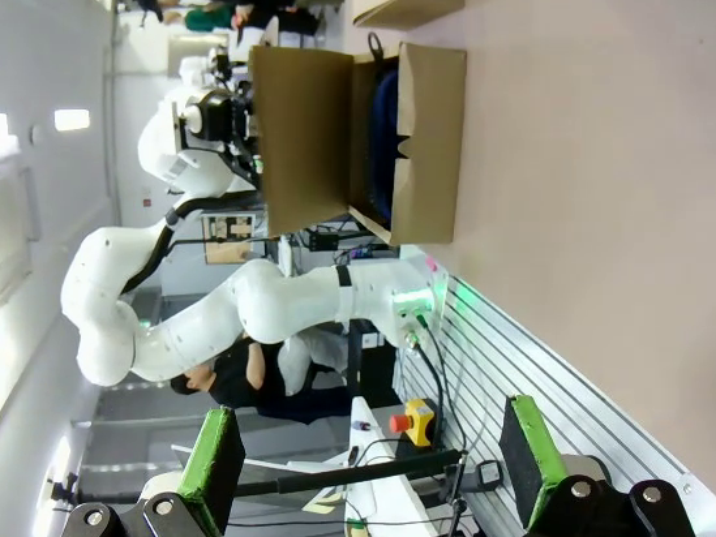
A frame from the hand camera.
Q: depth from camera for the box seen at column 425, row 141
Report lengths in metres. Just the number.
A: 0.54
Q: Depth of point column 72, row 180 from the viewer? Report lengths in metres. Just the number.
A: 3.85
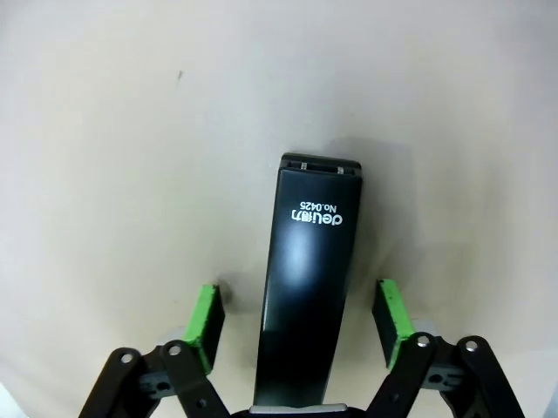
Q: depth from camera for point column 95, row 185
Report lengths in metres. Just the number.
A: 0.15
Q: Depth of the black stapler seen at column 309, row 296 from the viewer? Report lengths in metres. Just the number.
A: 0.11
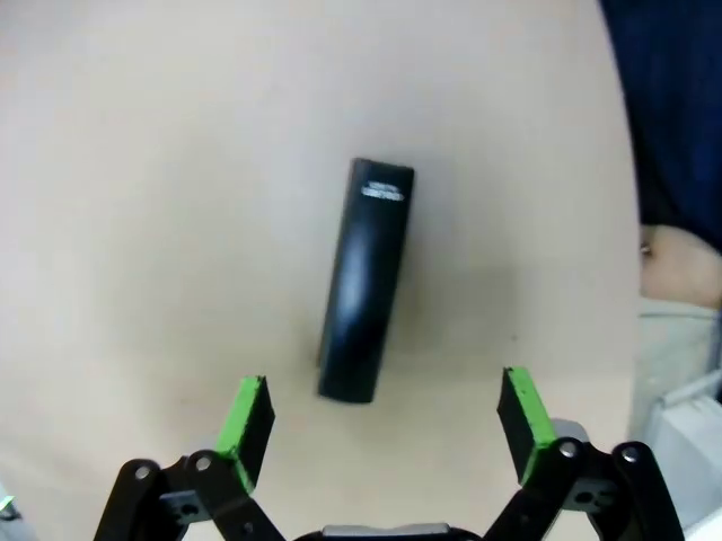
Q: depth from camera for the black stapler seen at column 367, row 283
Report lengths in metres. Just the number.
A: 0.18
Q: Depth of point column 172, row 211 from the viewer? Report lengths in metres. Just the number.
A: 0.21
